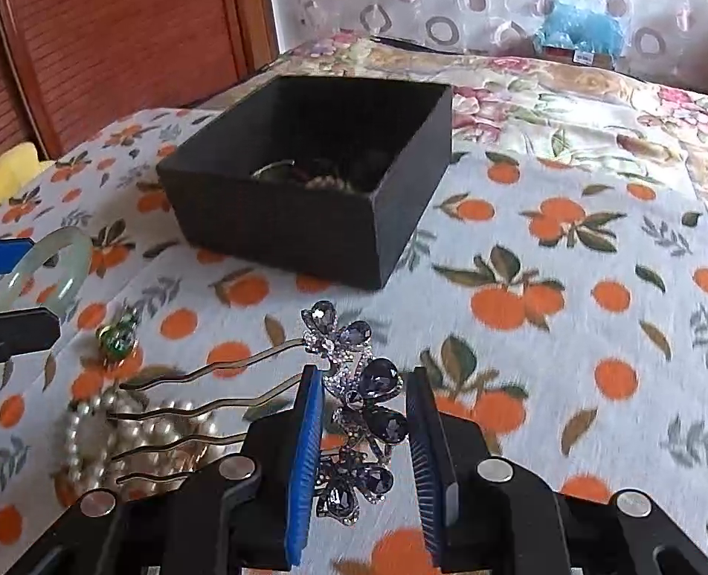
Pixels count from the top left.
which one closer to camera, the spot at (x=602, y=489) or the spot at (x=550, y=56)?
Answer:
spot at (x=602, y=489)
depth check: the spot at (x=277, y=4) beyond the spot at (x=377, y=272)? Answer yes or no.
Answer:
yes
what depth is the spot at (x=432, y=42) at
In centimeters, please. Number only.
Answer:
188
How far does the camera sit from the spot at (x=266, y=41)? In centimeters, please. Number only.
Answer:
209
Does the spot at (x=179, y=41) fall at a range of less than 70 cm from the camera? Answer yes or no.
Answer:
no
